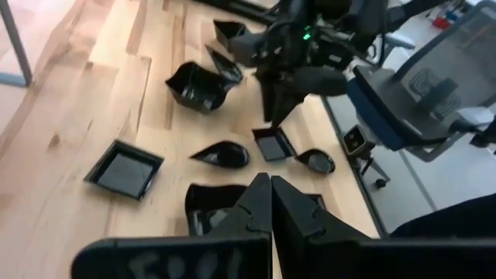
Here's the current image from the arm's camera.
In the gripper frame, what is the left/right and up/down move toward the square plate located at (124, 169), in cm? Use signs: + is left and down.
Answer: +15.8, +7.4
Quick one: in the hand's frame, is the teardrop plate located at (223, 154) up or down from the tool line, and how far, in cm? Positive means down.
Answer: +8.3
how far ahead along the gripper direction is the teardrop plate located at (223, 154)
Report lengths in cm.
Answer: 23.3
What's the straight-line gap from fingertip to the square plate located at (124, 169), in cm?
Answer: 24.1
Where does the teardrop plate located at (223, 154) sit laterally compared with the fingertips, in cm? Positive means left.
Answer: +4.9
